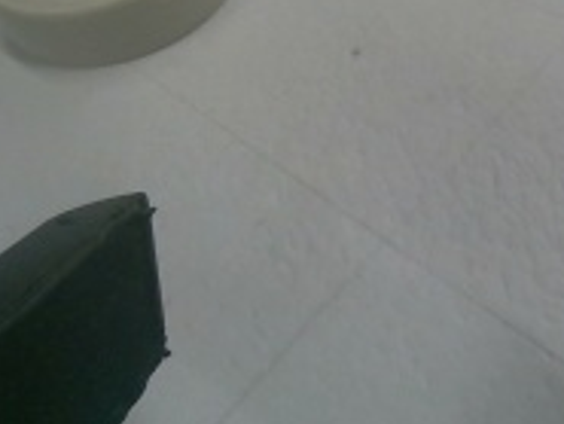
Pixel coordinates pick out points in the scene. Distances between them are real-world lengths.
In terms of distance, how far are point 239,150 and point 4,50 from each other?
0.101 metres

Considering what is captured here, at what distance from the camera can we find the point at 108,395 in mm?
78

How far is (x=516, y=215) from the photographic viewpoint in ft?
0.527

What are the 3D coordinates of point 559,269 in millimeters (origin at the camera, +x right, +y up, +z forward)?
(66, -14, 150)

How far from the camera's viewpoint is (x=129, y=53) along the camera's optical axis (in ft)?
0.734

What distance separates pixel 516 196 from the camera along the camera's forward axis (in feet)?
0.536

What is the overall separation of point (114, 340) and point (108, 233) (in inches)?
0.46

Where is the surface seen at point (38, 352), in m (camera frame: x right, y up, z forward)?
(-0.022, -0.013, 0.069)

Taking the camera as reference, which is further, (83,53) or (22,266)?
(83,53)

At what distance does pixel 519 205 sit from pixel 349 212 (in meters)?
0.044

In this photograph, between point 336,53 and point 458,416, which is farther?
point 336,53

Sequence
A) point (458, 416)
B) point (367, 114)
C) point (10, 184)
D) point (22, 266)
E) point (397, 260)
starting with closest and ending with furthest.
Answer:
1. point (22, 266)
2. point (458, 416)
3. point (397, 260)
4. point (367, 114)
5. point (10, 184)

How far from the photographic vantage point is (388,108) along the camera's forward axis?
0.189m

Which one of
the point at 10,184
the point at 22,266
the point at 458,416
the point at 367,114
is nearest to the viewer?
the point at 22,266

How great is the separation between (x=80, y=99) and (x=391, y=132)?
100mm

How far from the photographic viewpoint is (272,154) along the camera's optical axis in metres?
0.191

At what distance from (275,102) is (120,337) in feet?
0.429

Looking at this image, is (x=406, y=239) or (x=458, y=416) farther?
(x=406, y=239)

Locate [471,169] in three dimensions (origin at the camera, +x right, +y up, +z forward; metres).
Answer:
(0.050, 0.011, 0.171)

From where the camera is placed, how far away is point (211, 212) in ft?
0.611

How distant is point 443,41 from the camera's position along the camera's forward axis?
19.8cm

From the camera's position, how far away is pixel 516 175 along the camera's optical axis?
0.167 metres

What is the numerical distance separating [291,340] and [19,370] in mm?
98
